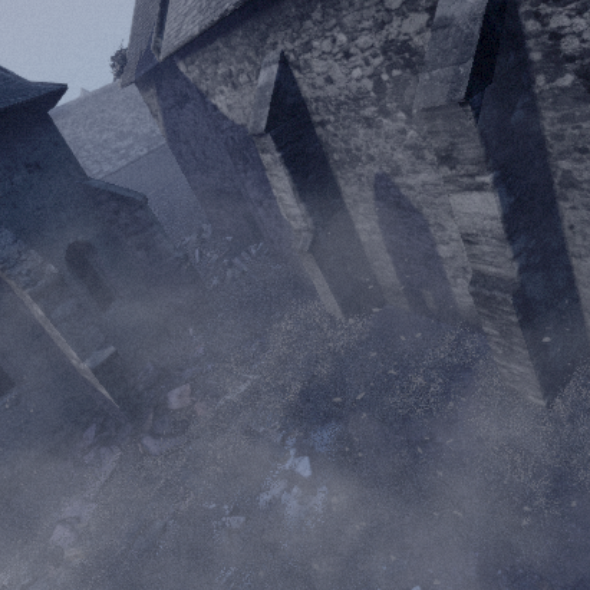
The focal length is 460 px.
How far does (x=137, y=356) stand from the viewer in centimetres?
1173

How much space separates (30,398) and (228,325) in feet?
15.1

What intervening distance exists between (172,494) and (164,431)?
1427mm

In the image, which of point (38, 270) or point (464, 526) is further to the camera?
point (38, 270)

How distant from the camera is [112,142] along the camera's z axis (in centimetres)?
3501

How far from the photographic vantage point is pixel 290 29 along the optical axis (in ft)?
24.1

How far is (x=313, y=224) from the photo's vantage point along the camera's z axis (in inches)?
360

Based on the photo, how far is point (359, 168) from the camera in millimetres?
8337

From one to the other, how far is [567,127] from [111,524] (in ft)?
30.0

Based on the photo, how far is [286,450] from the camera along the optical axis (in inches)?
321

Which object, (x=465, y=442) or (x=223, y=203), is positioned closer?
(x=465, y=442)

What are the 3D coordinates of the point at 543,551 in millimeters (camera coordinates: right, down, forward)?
(2702, 2753, 5647)

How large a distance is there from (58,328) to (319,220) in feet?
18.0

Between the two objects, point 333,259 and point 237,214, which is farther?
point 237,214

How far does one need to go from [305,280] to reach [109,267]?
5.26m

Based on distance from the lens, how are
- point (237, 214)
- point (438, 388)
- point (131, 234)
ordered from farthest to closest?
point (237, 214)
point (131, 234)
point (438, 388)

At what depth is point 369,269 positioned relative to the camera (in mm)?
10222

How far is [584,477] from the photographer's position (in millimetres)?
6187

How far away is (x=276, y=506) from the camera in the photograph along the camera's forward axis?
762cm

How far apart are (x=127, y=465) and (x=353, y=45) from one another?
8.57m

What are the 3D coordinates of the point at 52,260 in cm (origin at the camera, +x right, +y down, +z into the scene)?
(-536, -79, 986)

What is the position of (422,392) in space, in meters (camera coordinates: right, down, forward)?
(2.08, 1.54, 7.99)

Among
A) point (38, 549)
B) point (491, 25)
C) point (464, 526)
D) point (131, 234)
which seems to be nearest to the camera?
point (491, 25)
